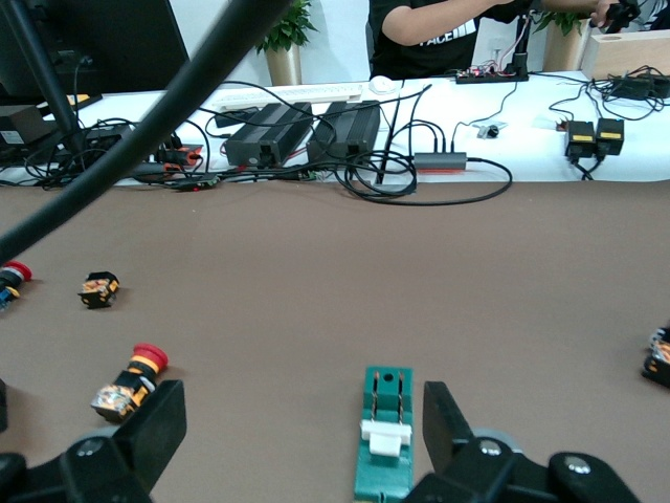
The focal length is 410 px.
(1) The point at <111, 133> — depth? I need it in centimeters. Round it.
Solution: roughly 95 cm
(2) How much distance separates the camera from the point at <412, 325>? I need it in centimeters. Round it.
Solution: roughly 46 cm
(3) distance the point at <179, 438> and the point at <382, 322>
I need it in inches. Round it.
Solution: roughly 13 in
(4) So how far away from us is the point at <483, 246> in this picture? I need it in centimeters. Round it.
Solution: roughly 56 cm
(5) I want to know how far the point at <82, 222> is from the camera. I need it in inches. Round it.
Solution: roughly 29 in
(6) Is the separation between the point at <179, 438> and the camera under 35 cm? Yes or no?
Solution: yes
